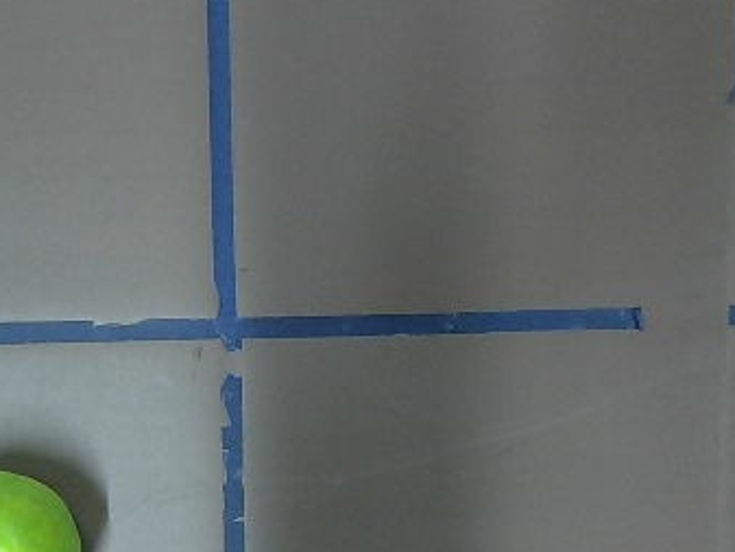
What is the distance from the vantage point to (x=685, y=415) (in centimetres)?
49.5

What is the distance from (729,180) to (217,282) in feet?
0.79

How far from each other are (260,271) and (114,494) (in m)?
0.13

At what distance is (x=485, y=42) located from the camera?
1.544ft

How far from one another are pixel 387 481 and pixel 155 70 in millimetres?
216

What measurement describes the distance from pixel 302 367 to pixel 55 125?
15.6 centimetres

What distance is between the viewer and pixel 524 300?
48.3 cm

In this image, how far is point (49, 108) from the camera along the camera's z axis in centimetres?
44.9

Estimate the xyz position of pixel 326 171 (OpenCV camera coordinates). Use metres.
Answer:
(-0.019, -0.047, 0.467)

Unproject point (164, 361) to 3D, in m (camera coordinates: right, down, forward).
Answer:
(-0.094, 0.039, 0.465)

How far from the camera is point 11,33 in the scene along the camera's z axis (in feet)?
1.46

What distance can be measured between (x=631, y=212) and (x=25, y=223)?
0.908ft

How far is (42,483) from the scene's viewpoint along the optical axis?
44.2 cm

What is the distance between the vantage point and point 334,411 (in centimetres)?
47.6

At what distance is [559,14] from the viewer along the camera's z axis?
473mm

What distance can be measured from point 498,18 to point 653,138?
8.9 centimetres

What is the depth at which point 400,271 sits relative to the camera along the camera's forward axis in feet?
1.56

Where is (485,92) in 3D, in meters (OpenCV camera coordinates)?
(0.052, -0.082, 0.473)
